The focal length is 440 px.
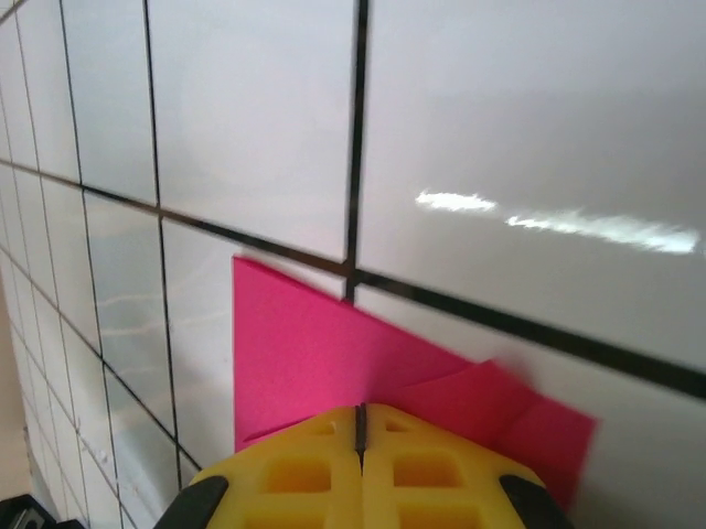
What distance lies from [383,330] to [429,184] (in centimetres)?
3.0

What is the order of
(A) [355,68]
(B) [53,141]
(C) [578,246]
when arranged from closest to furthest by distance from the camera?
(C) [578,246], (A) [355,68], (B) [53,141]

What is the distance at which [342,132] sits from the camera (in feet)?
0.289

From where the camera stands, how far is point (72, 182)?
24.0 centimetres

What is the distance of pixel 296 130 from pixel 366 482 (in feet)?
0.240

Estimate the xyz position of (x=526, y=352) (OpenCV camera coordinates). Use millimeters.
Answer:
(27, 13, 68)

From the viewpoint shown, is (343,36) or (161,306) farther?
(161,306)

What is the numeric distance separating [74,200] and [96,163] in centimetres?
5.3

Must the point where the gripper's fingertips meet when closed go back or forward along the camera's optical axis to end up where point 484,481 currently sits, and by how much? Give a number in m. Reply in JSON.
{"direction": "back", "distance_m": 0.032}

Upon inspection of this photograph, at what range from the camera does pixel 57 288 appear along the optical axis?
12.22 inches

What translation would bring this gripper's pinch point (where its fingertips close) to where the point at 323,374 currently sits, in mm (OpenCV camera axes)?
(-9, -10, 10)

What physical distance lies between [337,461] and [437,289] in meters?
0.033

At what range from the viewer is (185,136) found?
0.136m

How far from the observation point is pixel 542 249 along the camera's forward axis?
0.064 metres

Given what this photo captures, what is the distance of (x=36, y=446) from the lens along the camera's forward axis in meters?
0.563

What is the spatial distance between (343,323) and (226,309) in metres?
0.054

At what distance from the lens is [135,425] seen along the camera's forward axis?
0.748 ft

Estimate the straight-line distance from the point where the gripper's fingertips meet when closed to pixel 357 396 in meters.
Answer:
0.007

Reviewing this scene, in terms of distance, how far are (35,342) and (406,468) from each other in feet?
1.576

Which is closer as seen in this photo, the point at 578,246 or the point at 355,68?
the point at 578,246

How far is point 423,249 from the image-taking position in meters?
0.079

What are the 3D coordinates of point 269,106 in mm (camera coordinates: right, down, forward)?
(-20, -39, 104)

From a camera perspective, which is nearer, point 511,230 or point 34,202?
point 511,230

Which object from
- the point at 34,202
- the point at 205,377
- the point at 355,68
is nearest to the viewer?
the point at 355,68

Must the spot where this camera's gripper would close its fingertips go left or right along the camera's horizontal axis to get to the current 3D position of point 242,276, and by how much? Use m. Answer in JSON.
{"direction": "left", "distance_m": 0.033}

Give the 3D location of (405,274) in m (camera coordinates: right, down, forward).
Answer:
(0.010, 0.001, 0.083)

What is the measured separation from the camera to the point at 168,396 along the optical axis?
18.4 centimetres
